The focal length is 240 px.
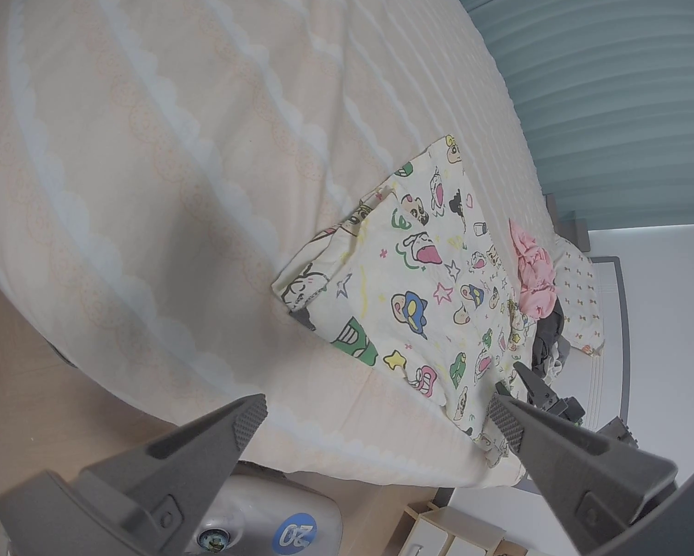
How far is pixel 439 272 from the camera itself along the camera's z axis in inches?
8.70

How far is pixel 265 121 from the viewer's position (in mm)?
145

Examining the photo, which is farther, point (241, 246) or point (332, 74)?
point (332, 74)

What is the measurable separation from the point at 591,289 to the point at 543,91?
1165 mm

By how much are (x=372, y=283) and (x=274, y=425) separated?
124 millimetres

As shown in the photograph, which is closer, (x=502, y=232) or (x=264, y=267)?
(x=264, y=267)

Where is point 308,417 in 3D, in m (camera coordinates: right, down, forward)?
(-0.031, 0.102, 0.160)

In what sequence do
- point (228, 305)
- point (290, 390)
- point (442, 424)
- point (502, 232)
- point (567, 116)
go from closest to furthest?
1. point (228, 305)
2. point (290, 390)
3. point (442, 424)
4. point (502, 232)
5. point (567, 116)

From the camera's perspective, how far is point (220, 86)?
4.86 inches

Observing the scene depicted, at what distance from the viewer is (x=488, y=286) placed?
1.193ft

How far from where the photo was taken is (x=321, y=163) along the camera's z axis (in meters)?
0.171

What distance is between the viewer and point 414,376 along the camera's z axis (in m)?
0.214

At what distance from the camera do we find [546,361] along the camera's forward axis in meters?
0.636

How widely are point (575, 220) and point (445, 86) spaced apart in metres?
1.736

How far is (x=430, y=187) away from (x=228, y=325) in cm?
25.6

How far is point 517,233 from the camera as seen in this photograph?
50.0 cm

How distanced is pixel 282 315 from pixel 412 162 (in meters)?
0.216

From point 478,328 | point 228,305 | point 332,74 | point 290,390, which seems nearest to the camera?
point 228,305

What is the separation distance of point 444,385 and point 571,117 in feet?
5.334

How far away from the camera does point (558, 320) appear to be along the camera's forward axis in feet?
2.177

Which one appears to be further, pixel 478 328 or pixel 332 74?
pixel 478 328

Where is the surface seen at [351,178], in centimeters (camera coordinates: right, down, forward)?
(0.3, -8.5, 19.5)

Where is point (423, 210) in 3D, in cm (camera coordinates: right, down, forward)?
(8.2, -7.4, 24.6)
